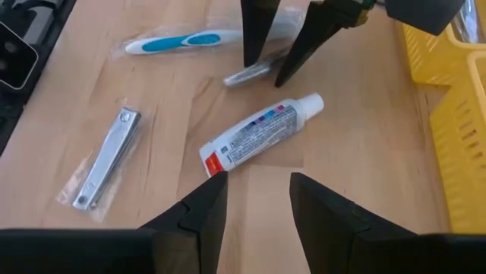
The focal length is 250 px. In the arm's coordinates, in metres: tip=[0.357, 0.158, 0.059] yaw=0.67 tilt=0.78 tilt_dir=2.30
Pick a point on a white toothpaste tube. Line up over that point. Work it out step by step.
White toothpaste tube: pixel (267, 128)
Going straight down, the gripper lands at: (262, 206)
Offset right in the image ≈ 0.004 m
Offset up in the image ≈ 0.050 m
Image right, in the arm's axes = (cos(yaw), sin(yaw)) = (cos(0.67), sin(0.67)) = (0.784, 0.621)
Image up, in the arm's axes = (-sin(yaw), cos(yaw)) = (-0.621, 0.784)
Move = offset right × image right + offset up × image up = 0.004 × (0.784, 0.621) + 0.050 × (-0.621, 0.784) = (-0.028, 0.042) m
Target = tip + move = (0.357, 0.158) + (-0.028, 0.042) = (0.329, 0.200) m
Distance to move = √((-0.028)² + 0.042²) = 0.050 m
Lined up already (within 0.02 m)? 0.050 ≥ 0.02, so no
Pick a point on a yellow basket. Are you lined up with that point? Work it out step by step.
Yellow basket: pixel (439, 52)
Going straight down, the gripper lands at: (262, 206)
Offset right in the image ≈ 0.127 m
Offset up in the image ≈ 0.098 m
Image right, in the arm's axes = (cos(yaw), sin(yaw)) = (cos(0.67), sin(0.67)) = (0.784, 0.621)
Image up, in the arm's axes = (-sin(yaw), cos(yaw)) = (-0.621, 0.784)
Move = offset right × image right + offset up × image up = 0.127 × (0.784, 0.621) + 0.098 × (-0.621, 0.784) = (0.039, 0.156) m
Target = tip + move = (0.357, 0.158) + (0.039, 0.156) = (0.396, 0.314) m
Distance to move = √(0.039² + 0.156²) = 0.161 m
Lined up (within 0.02 m)? 0.161 ≥ 0.02, so no
